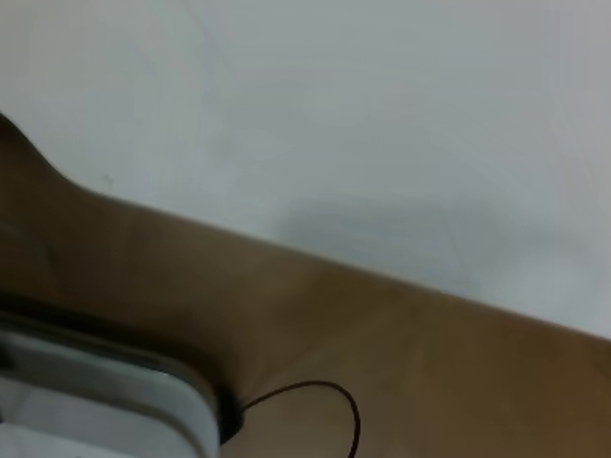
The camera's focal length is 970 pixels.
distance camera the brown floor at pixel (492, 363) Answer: Close to 52.1 inches.
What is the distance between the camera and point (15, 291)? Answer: It's about 51.6 inches away.
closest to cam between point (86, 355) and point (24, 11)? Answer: Point (24, 11), I think.
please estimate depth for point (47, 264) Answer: Roughly 51.5 inches from the viewpoint.
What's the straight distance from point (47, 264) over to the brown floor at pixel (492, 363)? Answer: roughly 24.3 inches
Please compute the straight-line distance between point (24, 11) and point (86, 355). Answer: roughly 21.8 inches
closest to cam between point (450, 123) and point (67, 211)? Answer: The closer one is point (450, 123).
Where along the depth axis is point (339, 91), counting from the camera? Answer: 17.3 inches, roughly.
